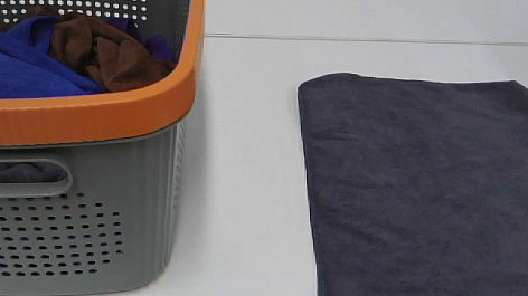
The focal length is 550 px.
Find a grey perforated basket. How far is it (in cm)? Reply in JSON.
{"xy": [93, 231], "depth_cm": 36.7}
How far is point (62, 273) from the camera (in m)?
0.402
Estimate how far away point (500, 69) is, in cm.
67.9
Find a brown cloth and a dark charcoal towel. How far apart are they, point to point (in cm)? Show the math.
Brown cloth: pixel (95, 49), depth ≈ 55.1 cm
Dark charcoal towel: pixel (429, 172), depth ≈ 54.4 cm
Offset in the image plane ≈ 35.0 cm
Depth offset = 55.1 - 54.4 = 0.7 cm
Straight-line distance = sqrt(offset in the image plane^2 + depth offset^2) = sqrt(35.0^2 + 0.7^2) = 35.0 cm
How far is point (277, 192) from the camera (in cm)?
52.0
